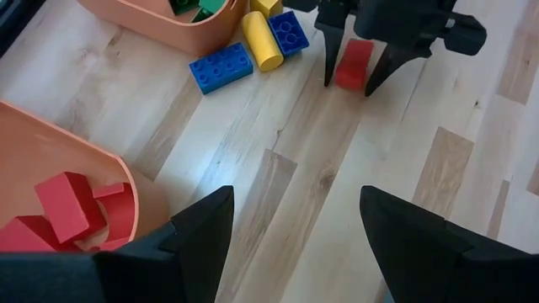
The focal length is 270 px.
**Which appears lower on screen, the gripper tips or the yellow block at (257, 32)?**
the gripper tips

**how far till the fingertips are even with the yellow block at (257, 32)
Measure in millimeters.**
approximately 233 millimeters

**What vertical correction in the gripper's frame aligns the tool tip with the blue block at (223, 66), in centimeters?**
up by 4.3 centimeters

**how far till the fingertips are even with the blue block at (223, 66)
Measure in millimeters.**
approximately 218 millimeters

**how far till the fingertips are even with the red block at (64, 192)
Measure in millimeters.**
approximately 129 millimeters

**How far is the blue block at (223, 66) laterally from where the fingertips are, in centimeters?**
left by 6.4 centimeters

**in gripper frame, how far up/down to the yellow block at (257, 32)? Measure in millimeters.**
up by 79 millimeters

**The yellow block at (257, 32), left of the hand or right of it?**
left

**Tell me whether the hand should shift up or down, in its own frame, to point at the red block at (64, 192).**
down

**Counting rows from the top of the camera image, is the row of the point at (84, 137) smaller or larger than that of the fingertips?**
smaller

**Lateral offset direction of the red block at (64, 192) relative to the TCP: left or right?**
left

